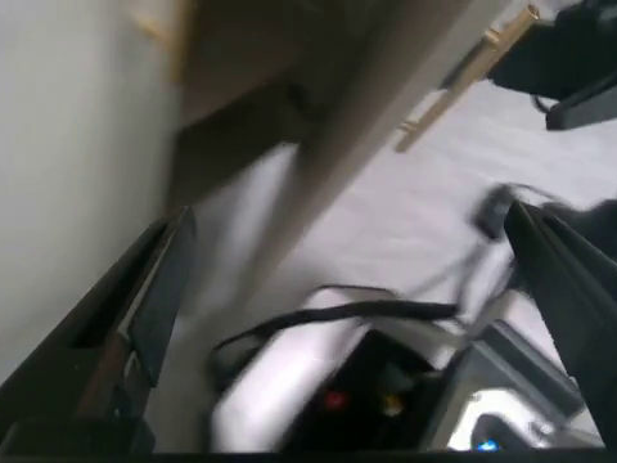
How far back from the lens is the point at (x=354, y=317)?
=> Estimated at 64.1 cm.
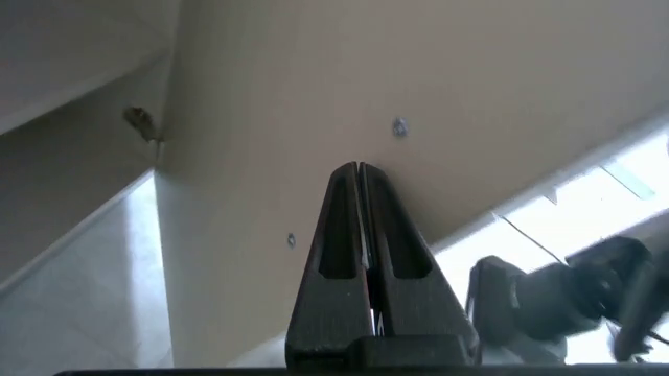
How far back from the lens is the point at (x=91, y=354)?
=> Estimated at 55.8 cm.
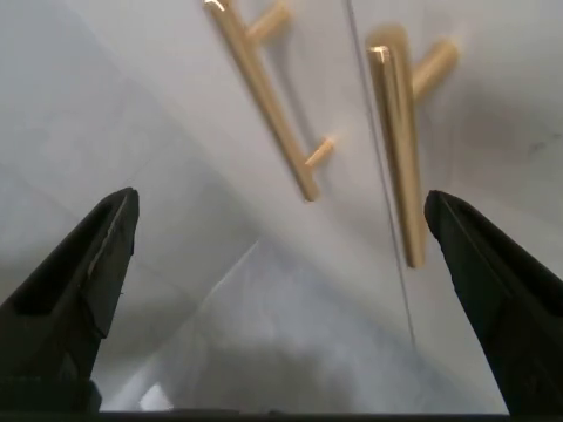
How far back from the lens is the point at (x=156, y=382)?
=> Estimated at 90.7 cm.
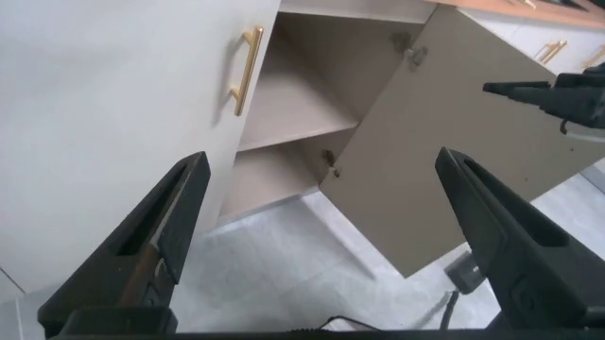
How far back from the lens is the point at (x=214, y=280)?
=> Estimated at 84.6 cm.
